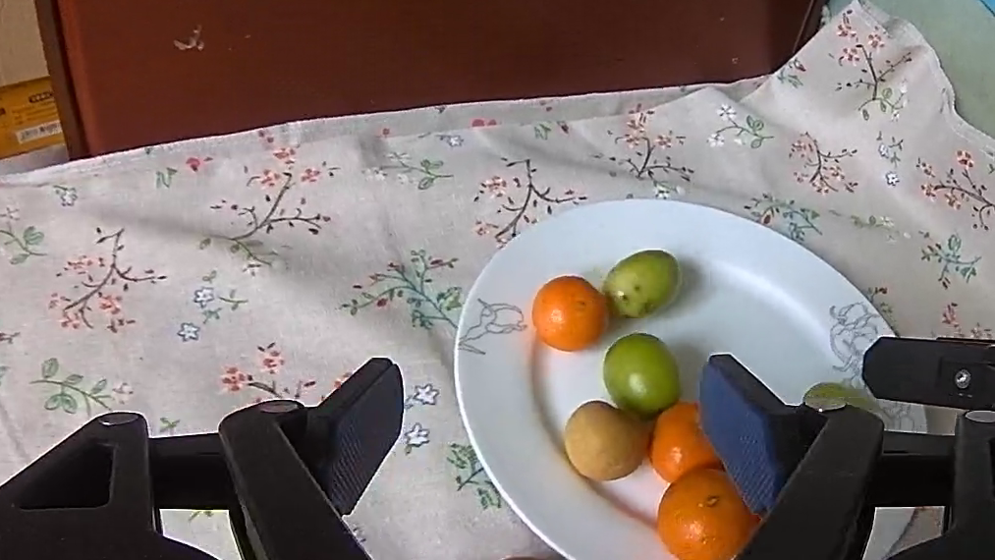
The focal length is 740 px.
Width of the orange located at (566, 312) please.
The orange located at (566, 312) is roughly 29 millimeters across.
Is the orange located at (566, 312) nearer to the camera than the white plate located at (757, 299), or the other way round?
Comparing how far the white plate located at (757, 299) and the orange located at (566, 312) are from the camera, the nearer is the orange.
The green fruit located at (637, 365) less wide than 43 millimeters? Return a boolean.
true
